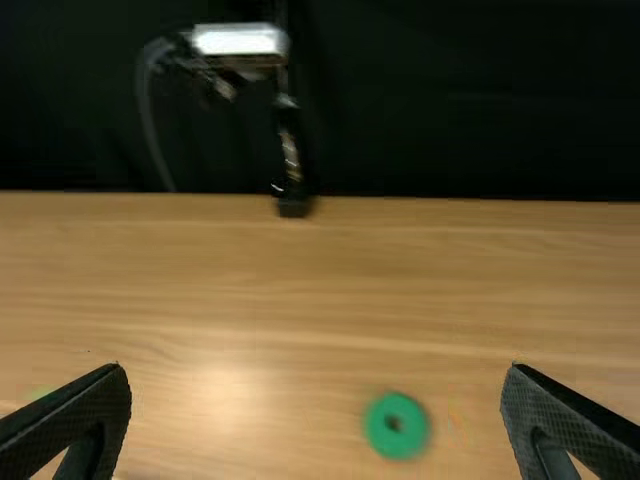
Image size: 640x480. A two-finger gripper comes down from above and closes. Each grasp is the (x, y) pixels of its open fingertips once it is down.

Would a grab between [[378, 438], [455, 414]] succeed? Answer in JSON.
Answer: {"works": false, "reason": "finger_hits_object"}

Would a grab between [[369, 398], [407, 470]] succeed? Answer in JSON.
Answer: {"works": true}

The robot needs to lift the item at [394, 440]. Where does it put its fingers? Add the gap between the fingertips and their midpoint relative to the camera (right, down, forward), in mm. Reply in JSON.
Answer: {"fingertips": [[356, 419], [441, 438]], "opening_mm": 78, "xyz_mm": [79, 176, 362]}

